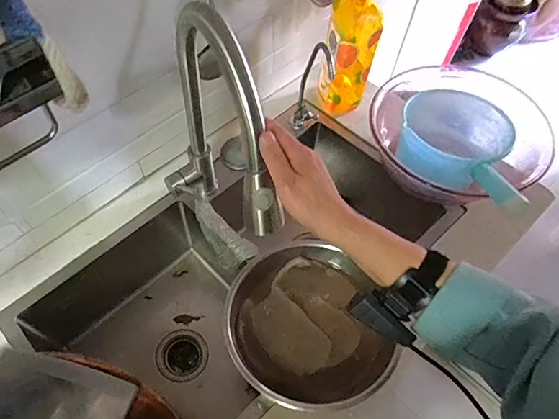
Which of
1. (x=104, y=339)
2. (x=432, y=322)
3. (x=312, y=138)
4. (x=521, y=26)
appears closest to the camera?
(x=432, y=322)

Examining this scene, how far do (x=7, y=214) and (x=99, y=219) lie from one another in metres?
0.162

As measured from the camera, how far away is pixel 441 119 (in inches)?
32.77

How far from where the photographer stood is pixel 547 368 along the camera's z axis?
33.8cm

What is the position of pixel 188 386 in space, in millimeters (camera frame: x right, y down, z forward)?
(-190, 369, 783)

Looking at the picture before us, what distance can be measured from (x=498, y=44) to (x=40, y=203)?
1.636m

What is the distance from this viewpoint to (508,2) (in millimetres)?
1492

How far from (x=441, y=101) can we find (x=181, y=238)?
1.959 ft

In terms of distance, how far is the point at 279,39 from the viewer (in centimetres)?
85.8

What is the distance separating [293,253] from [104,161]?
0.360 metres

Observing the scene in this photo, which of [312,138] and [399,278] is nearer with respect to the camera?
[399,278]

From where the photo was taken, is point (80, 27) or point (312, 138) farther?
point (312, 138)

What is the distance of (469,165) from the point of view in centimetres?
69.2

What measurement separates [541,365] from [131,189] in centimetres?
67.8

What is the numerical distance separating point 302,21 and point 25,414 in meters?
0.841

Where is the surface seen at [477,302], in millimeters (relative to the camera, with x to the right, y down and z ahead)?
(177, 87, 379)

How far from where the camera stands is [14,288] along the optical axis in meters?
0.654

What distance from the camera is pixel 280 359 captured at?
0.592 m

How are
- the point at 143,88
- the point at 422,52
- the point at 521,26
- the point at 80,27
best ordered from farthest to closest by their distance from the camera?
the point at 422,52 > the point at 521,26 > the point at 143,88 > the point at 80,27

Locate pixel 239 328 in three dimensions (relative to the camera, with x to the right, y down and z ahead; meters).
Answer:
(-0.062, 0.183, 0.594)

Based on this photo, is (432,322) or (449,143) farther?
(449,143)

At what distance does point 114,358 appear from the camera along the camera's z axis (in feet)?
2.535

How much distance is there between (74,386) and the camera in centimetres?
49.6
